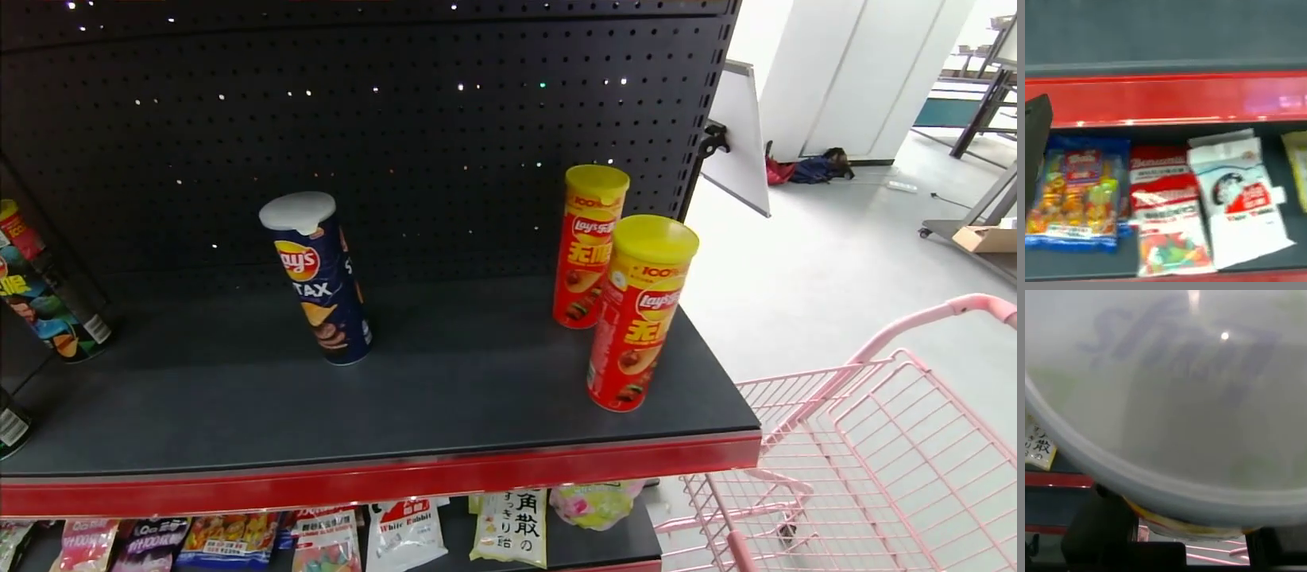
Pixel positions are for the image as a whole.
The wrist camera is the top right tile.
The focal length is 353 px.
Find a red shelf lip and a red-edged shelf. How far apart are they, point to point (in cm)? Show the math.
Red shelf lip: pixel (1272, 97), depth ≈ 28.1 cm
Red-edged shelf: pixel (1142, 97), depth ≈ 28.1 cm
Difference across the image ≈ 10.3 cm
Depth difference = 28.1 - 28.1 = 0.0 cm
Distance = sqrt(difference across the image^2 + depth difference^2) = sqrt(10.3^2 + 0.0^2) = 10.3 cm
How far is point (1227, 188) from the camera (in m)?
0.637
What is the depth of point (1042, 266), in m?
0.587
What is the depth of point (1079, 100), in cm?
28.0
